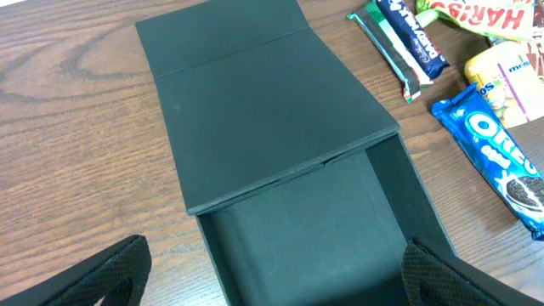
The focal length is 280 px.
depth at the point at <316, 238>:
30.3 centimetres.
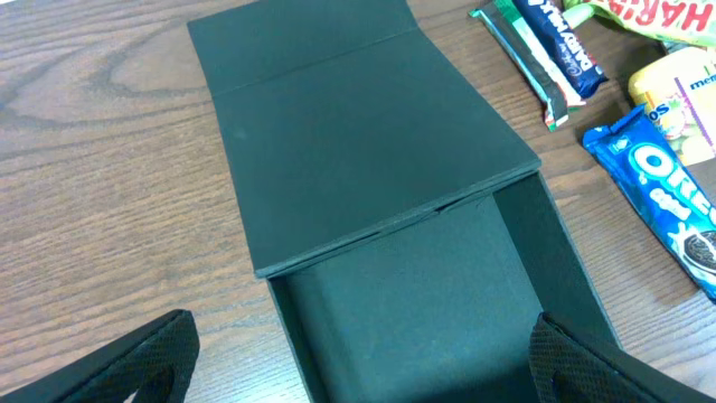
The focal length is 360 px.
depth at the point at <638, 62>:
35.5 centimetres.
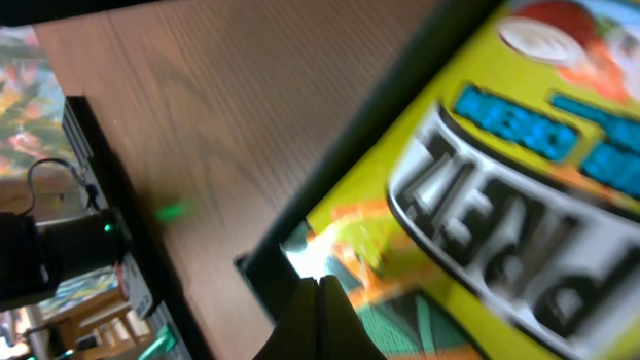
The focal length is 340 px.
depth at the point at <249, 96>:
23.4 centimetres.
